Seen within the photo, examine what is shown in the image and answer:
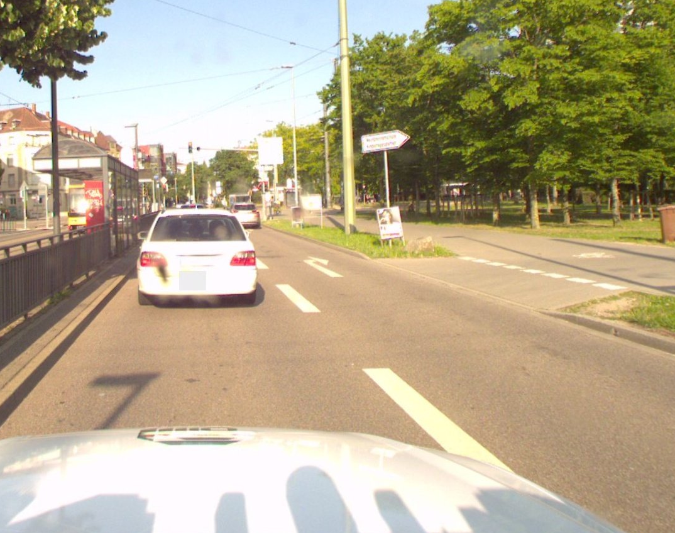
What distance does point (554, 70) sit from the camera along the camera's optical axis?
23212mm

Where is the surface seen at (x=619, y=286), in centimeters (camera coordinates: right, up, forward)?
(412, -24, 1101)

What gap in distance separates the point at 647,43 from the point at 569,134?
365 cm

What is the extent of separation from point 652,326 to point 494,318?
1.60m

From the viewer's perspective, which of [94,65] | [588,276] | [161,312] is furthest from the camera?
[588,276]

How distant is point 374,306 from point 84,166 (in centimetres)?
814

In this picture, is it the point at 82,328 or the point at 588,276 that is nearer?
the point at 82,328

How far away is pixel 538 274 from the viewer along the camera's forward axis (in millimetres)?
12695

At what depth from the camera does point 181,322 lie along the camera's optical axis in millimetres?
7859

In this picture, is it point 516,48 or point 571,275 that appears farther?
point 516,48

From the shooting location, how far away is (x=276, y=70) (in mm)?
24035

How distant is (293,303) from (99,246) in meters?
5.42

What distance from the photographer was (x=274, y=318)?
821cm

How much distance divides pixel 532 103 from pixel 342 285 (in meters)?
13.3

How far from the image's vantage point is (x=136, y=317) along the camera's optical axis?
812 centimetres

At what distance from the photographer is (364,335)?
7452 mm

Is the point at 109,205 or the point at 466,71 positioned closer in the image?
the point at 109,205

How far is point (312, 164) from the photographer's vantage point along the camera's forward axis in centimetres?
7685

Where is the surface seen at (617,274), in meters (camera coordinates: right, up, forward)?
(4.58, -0.07, 12.27)

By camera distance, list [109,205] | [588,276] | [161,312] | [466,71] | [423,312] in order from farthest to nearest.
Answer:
[466,71] > [109,205] > [588,276] > [423,312] > [161,312]

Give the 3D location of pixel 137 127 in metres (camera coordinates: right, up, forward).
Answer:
(-8.07, 5.45, 23.14)

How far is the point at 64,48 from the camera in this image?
6009mm

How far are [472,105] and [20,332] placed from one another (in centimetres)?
1868
